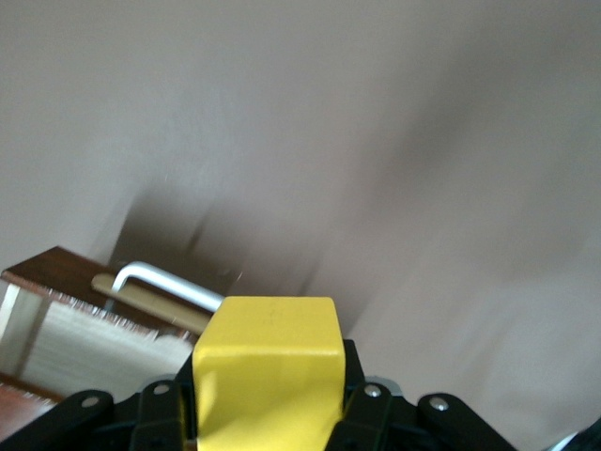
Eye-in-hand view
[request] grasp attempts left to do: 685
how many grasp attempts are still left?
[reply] there are 685 grasp attempts left.
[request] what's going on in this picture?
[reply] a yellow block-shaped thing sits between black gripper parts, with a brown wooden piece, a tan bar and a bent silver metal bar to the left and a plain grey surface behind.
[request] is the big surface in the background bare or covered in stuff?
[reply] it's bare, with just some shadows on it.
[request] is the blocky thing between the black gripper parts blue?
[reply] no, it's yellow.
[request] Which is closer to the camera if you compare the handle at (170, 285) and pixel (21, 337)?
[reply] handle at (170, 285)
